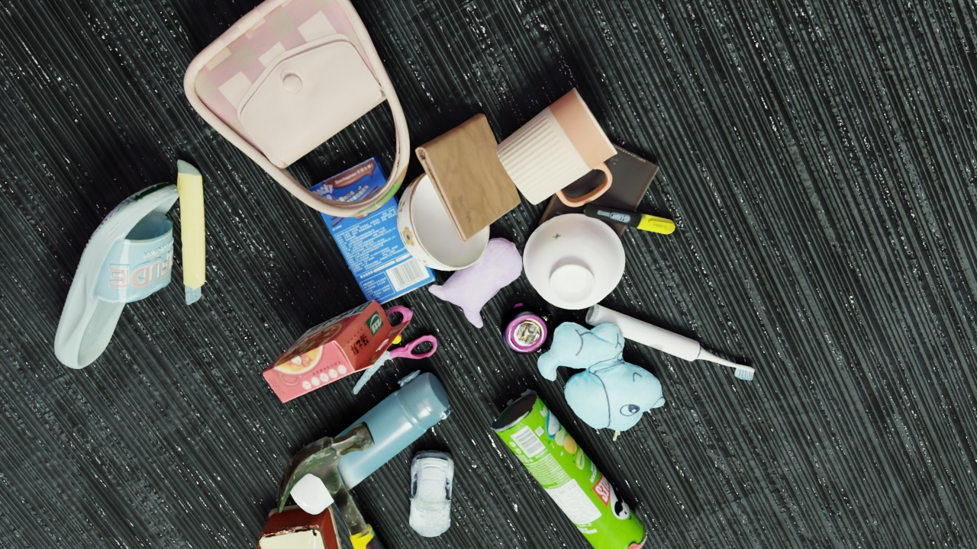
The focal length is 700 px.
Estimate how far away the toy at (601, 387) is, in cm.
84.4
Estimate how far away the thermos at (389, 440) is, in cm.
85.3
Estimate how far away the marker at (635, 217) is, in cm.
79.8
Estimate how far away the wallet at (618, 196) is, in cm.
81.0
